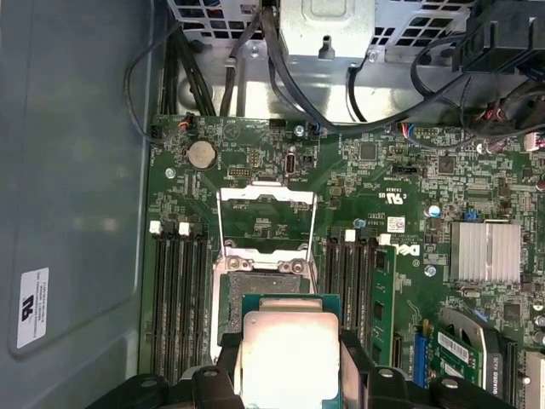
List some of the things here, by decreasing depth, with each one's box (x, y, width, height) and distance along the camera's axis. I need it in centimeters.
black cable: [175, 30, 40, 86]; 26.4 cm
black cable: [347, 56, 20, 67]; 25.8 cm
green computer motherboard: [140, 116, 405, 290]; 24.8 cm
black memory slot: [192, 237, 15, 129]; 24.7 cm
black memory slot: [178, 239, 16, 134]; 24.6 cm
black memory slot: [152, 237, 17, 136]; 24.6 cm
black memory slot: [164, 238, 17, 146]; 24.4 cm
black memory slot: [339, 242, 14, 87]; 24.3 cm
black memory slot: [324, 239, 15, 55]; 24.3 cm
black memory slot: [351, 240, 16, 94]; 24.2 cm
black memory slot: [358, 242, 18, 106]; 24.2 cm
black cable: [220, 13, 41, 104]; 24.1 cm
black cable: [410, 34, 55, 81]; 23.8 cm
silver heatsink: [450, 222, 71, 61]; 23.3 cm
black cable: [123, 22, 58, 122]; 21.3 cm
black cable: [261, 8, 205, 127]; 18.8 cm

